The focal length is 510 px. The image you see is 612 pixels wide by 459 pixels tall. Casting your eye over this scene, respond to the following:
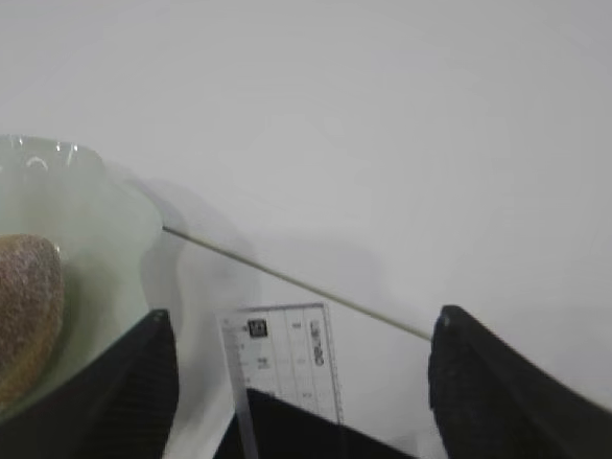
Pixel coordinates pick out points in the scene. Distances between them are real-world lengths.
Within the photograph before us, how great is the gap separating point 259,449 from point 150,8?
46.4 cm

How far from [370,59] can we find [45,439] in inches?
15.98

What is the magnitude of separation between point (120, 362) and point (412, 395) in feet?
0.633

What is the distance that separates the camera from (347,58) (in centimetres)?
43.1

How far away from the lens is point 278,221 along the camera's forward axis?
1.072 ft

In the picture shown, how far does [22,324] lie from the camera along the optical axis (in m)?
0.241

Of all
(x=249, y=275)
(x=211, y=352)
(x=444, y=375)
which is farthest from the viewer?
(x=249, y=275)

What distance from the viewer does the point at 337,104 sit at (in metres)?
0.394

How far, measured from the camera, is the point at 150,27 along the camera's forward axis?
475 millimetres

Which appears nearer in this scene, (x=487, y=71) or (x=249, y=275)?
(x=249, y=275)

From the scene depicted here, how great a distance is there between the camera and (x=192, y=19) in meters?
0.482

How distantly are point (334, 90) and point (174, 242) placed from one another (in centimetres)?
17.9

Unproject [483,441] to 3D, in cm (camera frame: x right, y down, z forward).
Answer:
(3.2, 3.8, 9.3)

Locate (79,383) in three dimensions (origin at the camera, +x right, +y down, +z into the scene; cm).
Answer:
(-3.7, 2.5, 8.6)

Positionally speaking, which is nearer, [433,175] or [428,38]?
[433,175]

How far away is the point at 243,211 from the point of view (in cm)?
33.3

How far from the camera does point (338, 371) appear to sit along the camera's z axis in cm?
26.4

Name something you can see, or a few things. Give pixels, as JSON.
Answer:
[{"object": "pen holder", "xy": [326, 448]}, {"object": "clear ruler", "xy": [281, 361]}]
